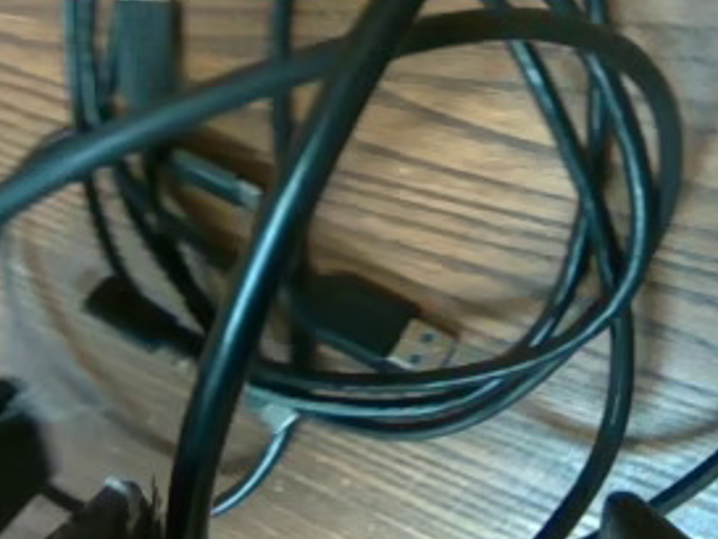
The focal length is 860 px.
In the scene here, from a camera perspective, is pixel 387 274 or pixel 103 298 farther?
pixel 103 298

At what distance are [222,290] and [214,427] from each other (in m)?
0.15

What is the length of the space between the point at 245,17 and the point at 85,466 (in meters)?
0.17

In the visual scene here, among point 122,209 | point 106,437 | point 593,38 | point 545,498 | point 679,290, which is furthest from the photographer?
point 106,437

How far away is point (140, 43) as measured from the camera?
22.7 cm

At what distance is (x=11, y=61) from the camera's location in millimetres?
269

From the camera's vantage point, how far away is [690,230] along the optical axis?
0.17 m

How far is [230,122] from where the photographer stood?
0.23 meters

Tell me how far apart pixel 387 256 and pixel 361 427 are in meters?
0.04

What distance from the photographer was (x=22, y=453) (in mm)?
135

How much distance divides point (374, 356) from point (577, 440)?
5.1cm

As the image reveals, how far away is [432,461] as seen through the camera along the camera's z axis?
22.1 cm

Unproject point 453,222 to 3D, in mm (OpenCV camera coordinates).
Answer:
(22, -11, 198)

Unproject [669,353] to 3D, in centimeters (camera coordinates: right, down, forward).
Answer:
(6.6, 1.8, 17.9)

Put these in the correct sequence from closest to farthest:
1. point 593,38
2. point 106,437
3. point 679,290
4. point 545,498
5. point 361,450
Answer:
point 593,38 → point 679,290 → point 545,498 → point 361,450 → point 106,437

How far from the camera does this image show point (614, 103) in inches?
6.31

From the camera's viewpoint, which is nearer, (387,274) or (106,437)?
(387,274)

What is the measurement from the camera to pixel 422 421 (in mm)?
212

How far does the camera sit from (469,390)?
0.651 ft

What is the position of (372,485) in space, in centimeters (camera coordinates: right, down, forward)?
(0.4, 5.8, 23.4)

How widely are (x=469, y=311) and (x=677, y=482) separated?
5.9cm

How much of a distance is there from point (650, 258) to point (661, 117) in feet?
0.09

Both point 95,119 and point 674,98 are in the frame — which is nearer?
point 674,98
